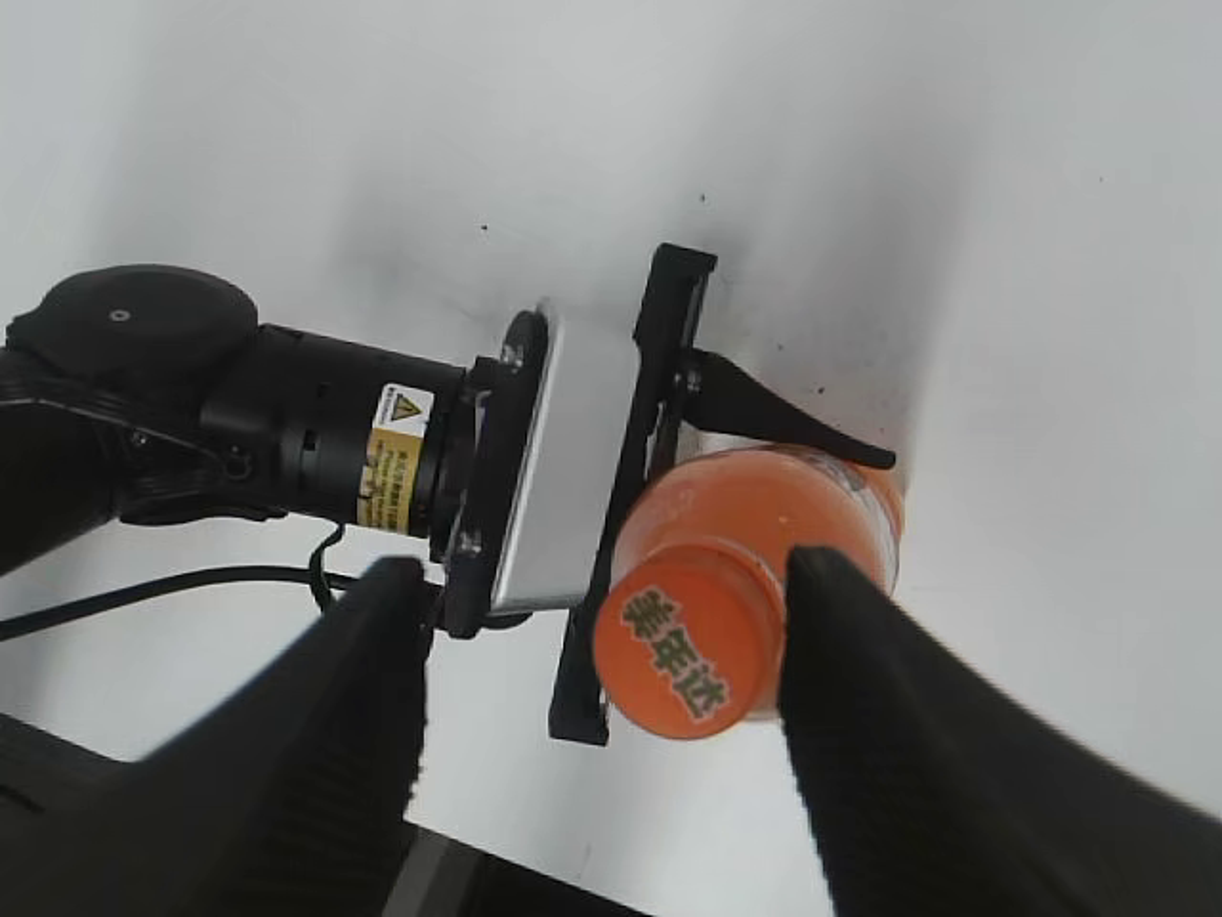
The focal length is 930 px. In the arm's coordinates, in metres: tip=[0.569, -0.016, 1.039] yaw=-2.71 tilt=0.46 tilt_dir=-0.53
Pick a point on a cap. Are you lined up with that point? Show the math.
Cap: at (688, 646)
Spot straight below the gripper: (658, 568)
Offset right in the image ≈ 0.005 m
Offset up in the image ≈ -0.012 m
Image right, in the arm's axes = (cos(yaw), sin(yaw)) = (cos(-2.71), sin(-2.71)) = (-0.908, -0.418)
Image up, in the arm's axes = (-sin(yaw), cos(yaw)) = (0.418, -0.908)
Move = offset right × image right + offset up × image up = 0.005 × (-0.908, -0.418) + (-0.012) × (0.418, -0.908) = (-0.010, 0.009) m
New position = tip + move = (0.569, -0.016) + (-0.010, 0.009) = (0.559, -0.007) m
Length of the move = √((-0.010)² + 0.009²) = 0.013 m
Lined up (within 0.02 m)? 0.013 < 0.02, so yes
